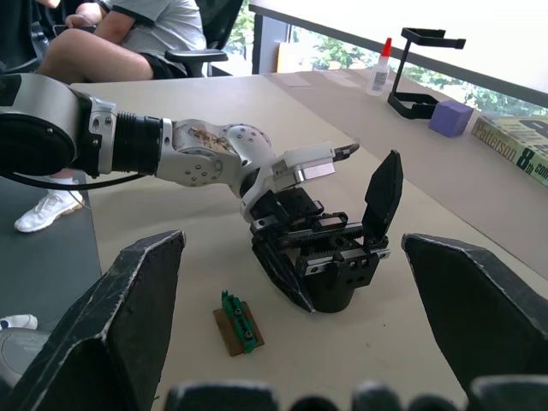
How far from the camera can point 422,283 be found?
0.094 m

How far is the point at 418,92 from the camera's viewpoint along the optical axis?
77.7 centimetres

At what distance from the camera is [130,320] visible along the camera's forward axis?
0.065 meters

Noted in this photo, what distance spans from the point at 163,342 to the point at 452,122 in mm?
640

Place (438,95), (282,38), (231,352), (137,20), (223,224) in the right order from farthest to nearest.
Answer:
(282,38)
(137,20)
(438,95)
(223,224)
(231,352)

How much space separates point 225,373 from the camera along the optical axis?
0.232 meters

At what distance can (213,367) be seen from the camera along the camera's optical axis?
23.4 centimetres

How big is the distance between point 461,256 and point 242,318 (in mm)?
203

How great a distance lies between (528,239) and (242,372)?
14.05 inches

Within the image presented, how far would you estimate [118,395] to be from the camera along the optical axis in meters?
0.063

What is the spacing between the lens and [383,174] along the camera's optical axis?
24.1 cm

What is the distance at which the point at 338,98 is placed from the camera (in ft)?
2.335

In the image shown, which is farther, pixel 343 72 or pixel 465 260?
pixel 343 72

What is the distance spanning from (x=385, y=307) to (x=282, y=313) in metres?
0.090

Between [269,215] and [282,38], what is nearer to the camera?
[269,215]

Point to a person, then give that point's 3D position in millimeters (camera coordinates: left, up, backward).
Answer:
(128, 34), at (553, 652, -1234)

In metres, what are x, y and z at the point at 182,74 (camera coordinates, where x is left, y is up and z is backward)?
(0.356, 0.507, -1.258)

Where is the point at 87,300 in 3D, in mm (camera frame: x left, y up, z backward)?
(36, -17, -64)
